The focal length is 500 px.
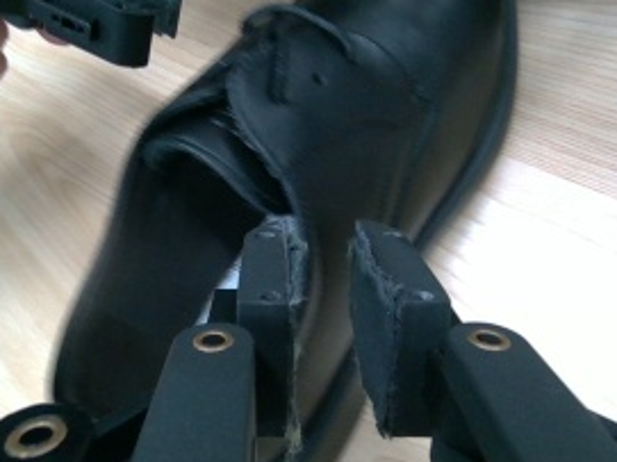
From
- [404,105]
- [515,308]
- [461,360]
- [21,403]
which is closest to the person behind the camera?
[461,360]

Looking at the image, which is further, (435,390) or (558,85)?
(558,85)

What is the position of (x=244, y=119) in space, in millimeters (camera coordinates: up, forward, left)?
(31, 139, 18)

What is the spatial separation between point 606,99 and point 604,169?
1.24 inches

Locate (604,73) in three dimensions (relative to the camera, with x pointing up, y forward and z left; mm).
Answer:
(63, 206, -119)

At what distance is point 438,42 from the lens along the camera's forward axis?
17.8 cm

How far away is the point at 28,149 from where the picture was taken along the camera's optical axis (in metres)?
0.350

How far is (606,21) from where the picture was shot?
0.214m

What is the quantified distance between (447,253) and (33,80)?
35.5 centimetres

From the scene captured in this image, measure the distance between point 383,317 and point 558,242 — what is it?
13.5cm

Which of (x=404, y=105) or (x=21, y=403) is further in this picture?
(x=21, y=403)

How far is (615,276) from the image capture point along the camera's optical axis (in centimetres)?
17.7

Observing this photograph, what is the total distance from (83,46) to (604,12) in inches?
8.51

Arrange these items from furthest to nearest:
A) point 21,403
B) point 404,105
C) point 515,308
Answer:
point 21,403 → point 515,308 → point 404,105

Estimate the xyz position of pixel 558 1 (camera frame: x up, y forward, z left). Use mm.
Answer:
(102, 227, -111)

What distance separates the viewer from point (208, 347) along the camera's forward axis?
0.070 metres

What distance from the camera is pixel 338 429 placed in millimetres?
181

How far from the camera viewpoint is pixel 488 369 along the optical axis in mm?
66

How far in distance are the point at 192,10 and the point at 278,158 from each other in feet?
0.815

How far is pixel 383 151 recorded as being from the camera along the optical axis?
0.528 ft

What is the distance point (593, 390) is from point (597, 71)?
4.98 inches

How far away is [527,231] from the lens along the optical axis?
194 millimetres

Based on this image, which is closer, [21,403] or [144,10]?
[144,10]
